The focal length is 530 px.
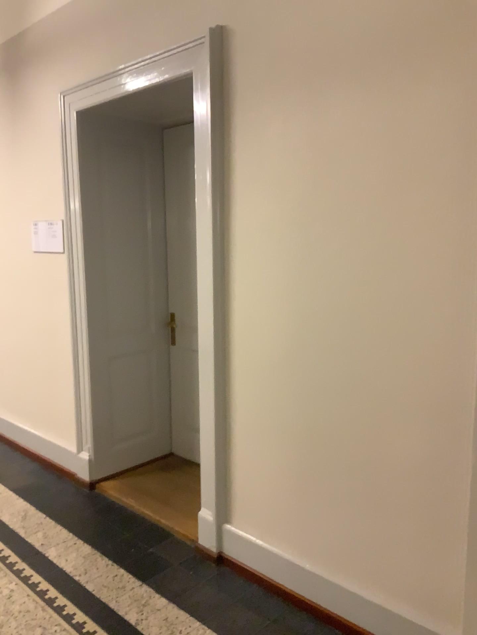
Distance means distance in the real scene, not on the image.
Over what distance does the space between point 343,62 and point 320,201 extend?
51cm

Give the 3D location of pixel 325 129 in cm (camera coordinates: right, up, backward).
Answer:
(34, 70, -206)

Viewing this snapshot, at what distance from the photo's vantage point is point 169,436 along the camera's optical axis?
12.7ft

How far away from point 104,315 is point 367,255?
1.98 metres

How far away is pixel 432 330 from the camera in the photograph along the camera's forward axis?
1.84m

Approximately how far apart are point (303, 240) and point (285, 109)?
21.4 inches

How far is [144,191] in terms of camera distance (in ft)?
11.6

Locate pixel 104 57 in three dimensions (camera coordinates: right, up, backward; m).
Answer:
(-0.75, 1.42, -2.99)

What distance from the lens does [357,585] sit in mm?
2127

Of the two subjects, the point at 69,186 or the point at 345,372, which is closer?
the point at 345,372

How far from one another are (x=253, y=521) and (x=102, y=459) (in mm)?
1366

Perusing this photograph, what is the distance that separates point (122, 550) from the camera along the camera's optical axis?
8.96ft

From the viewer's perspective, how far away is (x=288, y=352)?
2285mm

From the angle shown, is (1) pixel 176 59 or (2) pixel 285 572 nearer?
(2) pixel 285 572

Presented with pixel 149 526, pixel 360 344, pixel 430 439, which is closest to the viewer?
pixel 430 439

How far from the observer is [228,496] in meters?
2.61

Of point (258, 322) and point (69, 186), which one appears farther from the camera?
point (69, 186)

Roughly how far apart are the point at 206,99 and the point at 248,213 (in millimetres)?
556

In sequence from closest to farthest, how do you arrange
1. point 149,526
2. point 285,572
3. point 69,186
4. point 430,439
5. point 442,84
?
point 442,84 → point 430,439 → point 285,572 → point 149,526 → point 69,186

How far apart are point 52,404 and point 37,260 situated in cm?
104

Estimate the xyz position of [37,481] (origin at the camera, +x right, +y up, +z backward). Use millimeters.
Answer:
(-1329, -1135, -3535)

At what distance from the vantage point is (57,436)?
3.80 meters

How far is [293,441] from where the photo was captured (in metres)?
2.31
